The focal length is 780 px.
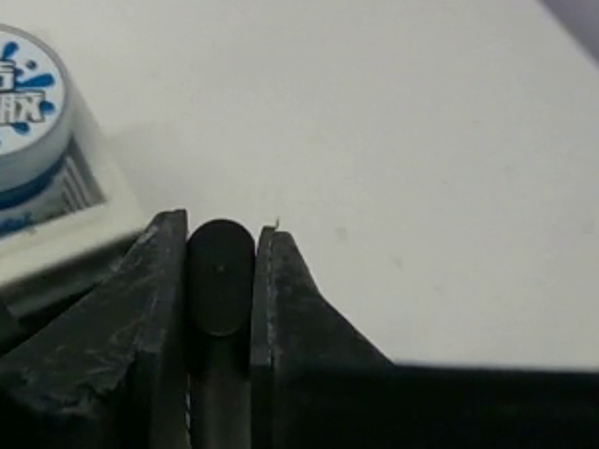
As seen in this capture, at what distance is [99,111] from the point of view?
0.468 m

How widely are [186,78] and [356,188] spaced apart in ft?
0.432

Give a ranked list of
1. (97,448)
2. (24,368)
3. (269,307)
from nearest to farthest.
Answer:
(97,448), (24,368), (269,307)

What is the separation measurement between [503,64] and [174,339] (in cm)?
54.8

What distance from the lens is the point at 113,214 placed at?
0.292 meters

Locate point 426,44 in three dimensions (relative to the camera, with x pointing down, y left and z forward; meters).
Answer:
(-0.136, -0.095, 0.581)

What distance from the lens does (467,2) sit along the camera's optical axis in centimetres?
61.9

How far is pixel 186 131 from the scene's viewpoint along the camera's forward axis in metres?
0.480

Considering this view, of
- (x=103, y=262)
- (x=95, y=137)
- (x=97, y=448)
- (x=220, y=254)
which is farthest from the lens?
(x=95, y=137)

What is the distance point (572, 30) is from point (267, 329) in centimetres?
65.9

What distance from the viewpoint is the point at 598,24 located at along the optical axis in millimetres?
657

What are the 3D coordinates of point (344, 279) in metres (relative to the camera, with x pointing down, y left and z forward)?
(0.032, -0.026, 0.460)

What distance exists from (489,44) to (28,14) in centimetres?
34.2

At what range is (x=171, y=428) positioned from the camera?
0.082m

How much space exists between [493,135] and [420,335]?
0.173m

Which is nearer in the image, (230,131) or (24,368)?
(24,368)

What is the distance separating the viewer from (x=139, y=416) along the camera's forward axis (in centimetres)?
6.2

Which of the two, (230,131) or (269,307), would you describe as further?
(230,131)

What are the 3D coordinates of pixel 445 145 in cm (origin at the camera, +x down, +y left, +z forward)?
(-5.5, -10.0, 53.5)

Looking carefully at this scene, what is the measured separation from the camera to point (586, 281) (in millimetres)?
510

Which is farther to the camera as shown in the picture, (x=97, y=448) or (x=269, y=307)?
(x=269, y=307)

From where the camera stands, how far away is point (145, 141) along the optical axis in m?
0.467

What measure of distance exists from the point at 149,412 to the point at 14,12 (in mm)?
479
